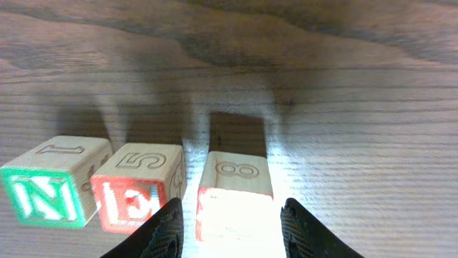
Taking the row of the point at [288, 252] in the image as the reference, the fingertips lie above it.
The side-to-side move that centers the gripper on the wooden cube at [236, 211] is 3 mm right.
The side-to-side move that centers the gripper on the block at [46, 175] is 72 mm left.
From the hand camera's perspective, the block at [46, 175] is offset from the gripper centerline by 16 mm up.
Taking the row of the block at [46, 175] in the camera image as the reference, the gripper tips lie below it.
